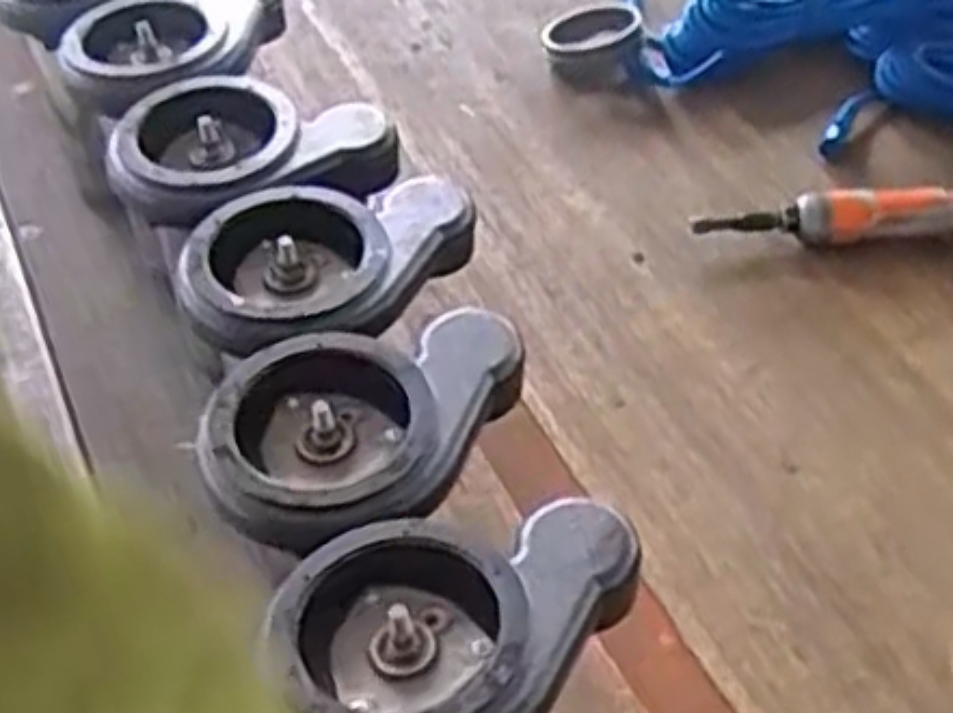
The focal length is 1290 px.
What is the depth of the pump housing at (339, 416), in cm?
63.3
